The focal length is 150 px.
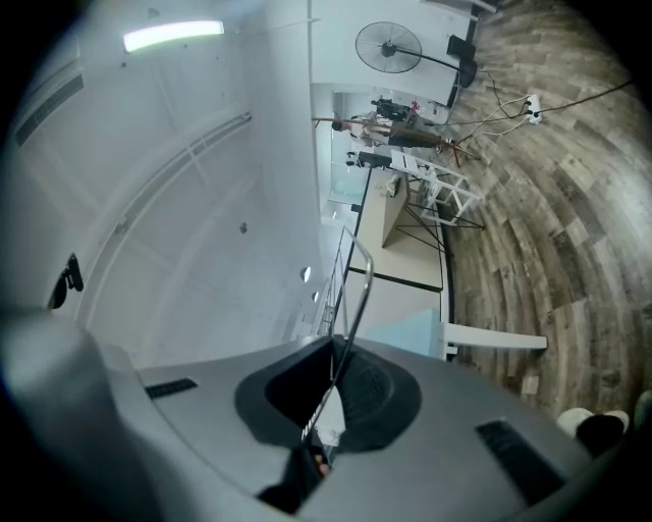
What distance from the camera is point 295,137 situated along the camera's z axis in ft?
7.628

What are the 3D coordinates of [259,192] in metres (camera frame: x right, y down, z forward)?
(-1.746, -1.619, 3.296)

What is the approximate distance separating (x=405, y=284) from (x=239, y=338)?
14.906 ft

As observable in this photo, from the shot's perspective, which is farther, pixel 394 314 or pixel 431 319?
pixel 394 314

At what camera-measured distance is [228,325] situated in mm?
3274

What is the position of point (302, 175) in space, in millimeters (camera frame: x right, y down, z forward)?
(-646, -1789, 3000)

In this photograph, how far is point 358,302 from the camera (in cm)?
117.4

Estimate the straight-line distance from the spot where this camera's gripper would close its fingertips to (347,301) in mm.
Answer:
1111

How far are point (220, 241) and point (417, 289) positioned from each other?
11.057 feet

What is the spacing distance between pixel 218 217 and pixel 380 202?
9.254 feet

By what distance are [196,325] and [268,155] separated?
380.7 centimetres

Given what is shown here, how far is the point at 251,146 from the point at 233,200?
3.978 ft

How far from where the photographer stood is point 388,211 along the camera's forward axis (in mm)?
1416

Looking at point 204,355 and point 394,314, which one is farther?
point 204,355

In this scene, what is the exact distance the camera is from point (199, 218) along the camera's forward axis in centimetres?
208.1

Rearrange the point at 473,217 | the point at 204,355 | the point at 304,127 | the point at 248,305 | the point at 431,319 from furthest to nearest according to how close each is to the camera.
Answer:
the point at 248,305 → the point at 204,355 → the point at 304,127 → the point at 473,217 → the point at 431,319

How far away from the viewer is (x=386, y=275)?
4.208 feet

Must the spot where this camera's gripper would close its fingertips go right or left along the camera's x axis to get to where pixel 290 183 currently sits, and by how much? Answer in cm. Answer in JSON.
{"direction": "left", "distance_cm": 93.2}

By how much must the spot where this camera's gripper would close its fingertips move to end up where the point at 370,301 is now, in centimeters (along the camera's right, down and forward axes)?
(30.8, 27.5, 107.2)

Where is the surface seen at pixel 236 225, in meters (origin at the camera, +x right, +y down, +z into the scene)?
(-2.069, -0.739, 2.977)

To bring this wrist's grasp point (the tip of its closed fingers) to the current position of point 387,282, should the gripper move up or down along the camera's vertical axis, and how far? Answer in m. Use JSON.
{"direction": "down", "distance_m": 0.143}

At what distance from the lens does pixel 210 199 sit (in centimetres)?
217.3

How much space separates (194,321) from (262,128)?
3970mm

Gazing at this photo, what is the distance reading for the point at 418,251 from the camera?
1.398 metres

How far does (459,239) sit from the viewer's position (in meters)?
1.252

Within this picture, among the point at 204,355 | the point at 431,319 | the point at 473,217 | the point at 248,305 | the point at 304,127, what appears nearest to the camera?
the point at 431,319
